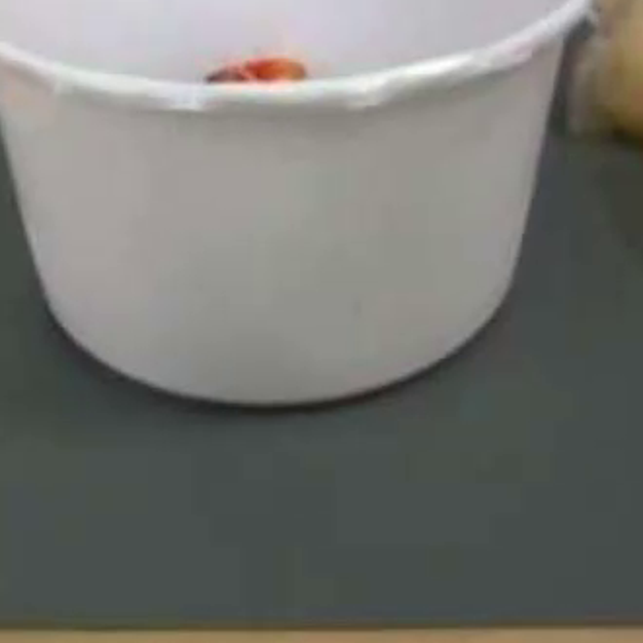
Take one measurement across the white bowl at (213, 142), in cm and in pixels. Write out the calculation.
True span ≈ 17.0 cm
Endpoints: (8, 157), (547, 119)
Apparent span = √((547 - 8)² + (157 - 119)²) = 540 px
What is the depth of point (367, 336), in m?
0.293
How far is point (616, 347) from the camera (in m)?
0.323
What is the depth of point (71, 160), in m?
0.279
